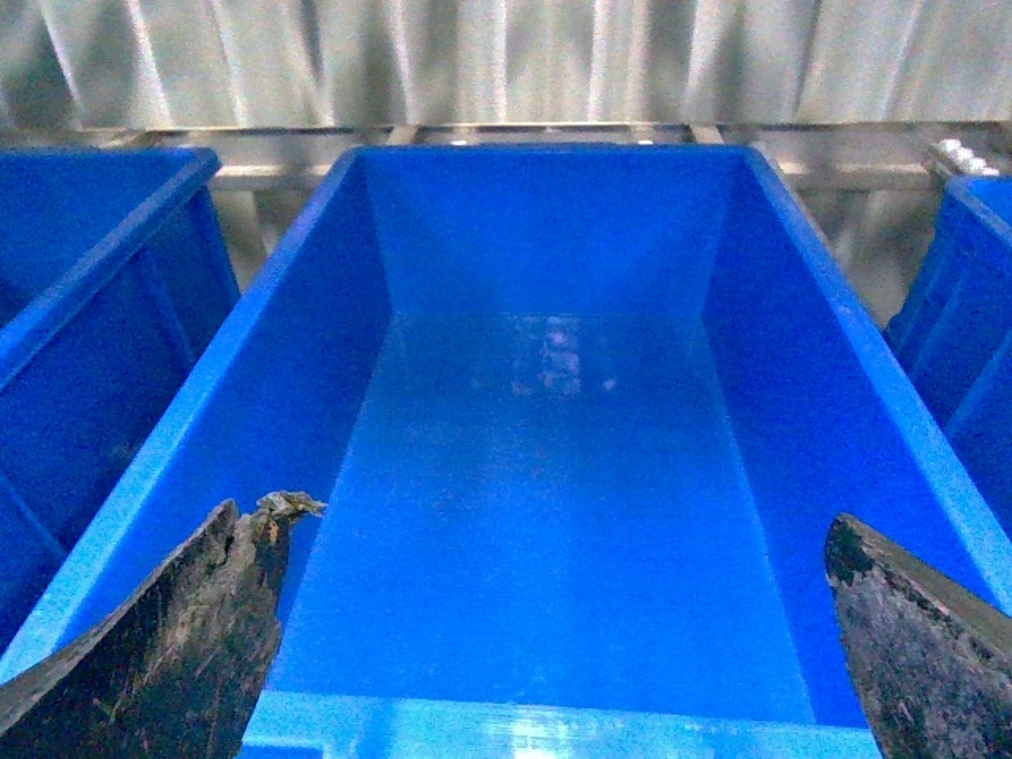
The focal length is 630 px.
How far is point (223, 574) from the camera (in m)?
0.09
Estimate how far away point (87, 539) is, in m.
0.23
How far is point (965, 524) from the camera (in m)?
0.24
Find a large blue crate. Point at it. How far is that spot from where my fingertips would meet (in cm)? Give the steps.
Where the fingertips would meet: pixel (555, 528), depth ≈ 10.0 cm
Large blue crate: pixel (585, 391), depth ≈ 55.9 cm
Ahead = object depth - fingertip depth = 55.9 - 10.0 = 45.9 cm
Right of the fingertips ≈ 6.2 cm
Down from the fingertips ≈ -1.9 cm
Distance = sqrt(ahead^2 + right^2 + down^2) = sqrt(45.9^2 + 6.2^2 + (-1.9)^2) = 46.4 cm
